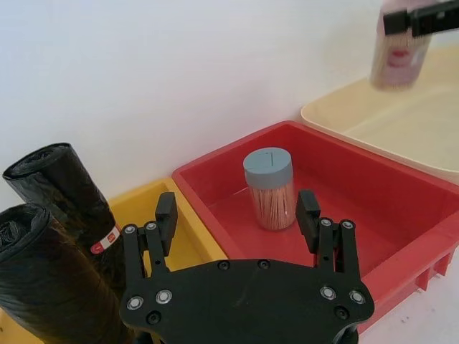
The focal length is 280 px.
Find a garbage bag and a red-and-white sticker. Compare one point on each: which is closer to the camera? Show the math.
Garbage bag: pixel (43, 287), depth ≈ 14.0 cm
Red-and-white sticker: pixel (106, 241), depth ≈ 25.5 cm
Depths: 14.0 < 25.5
Closer to the camera: garbage bag
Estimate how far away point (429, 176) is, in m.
0.244
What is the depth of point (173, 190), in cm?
32.1
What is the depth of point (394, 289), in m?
0.174
